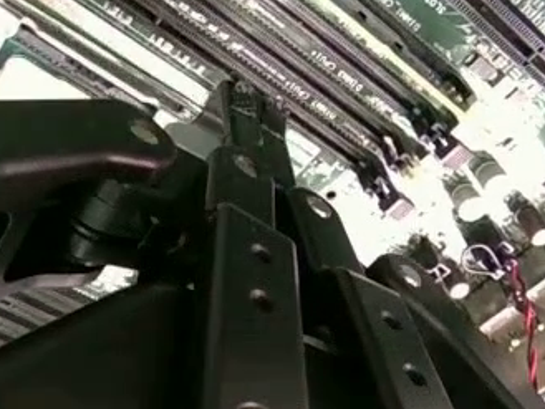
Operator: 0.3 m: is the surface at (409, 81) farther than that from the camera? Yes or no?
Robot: No.
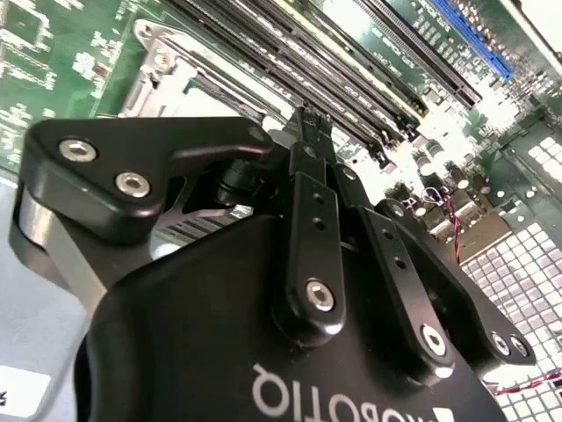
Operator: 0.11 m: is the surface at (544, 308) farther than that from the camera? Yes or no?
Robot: Yes.
